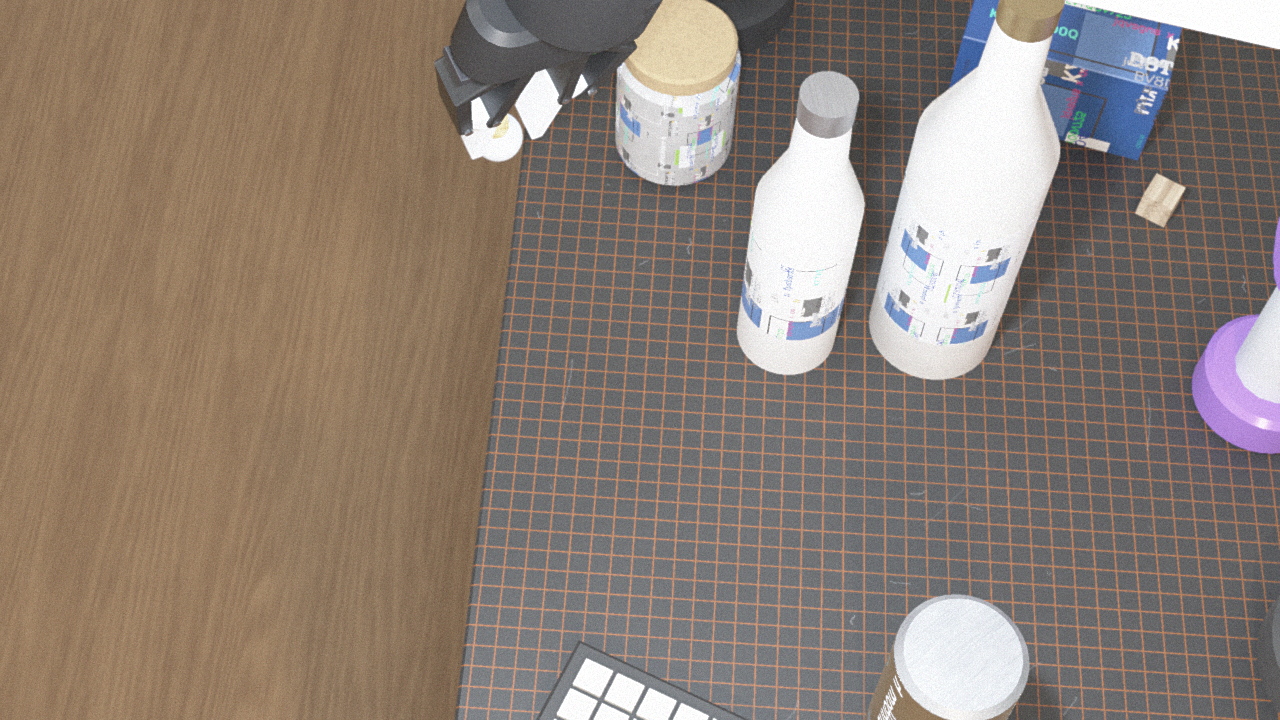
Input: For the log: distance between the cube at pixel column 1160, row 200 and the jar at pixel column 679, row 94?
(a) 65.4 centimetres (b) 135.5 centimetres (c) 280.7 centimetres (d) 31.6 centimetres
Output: (d)
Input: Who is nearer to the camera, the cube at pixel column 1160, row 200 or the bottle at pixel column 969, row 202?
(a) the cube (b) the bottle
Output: (b)
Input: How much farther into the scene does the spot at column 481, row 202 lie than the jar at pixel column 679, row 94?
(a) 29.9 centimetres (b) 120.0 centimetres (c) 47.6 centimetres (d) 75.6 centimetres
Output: (b)
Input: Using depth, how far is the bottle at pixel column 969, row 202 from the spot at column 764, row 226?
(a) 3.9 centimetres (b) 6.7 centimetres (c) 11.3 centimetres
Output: (c)
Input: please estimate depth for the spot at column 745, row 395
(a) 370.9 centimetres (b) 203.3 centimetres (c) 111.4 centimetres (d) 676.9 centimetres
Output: (c)
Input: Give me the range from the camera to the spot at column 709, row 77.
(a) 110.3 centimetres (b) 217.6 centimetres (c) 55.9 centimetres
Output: (a)
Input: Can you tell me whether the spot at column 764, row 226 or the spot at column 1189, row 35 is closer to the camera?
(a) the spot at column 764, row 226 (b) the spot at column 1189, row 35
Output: (a)
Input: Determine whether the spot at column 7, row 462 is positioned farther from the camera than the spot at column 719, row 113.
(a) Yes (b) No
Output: (a)
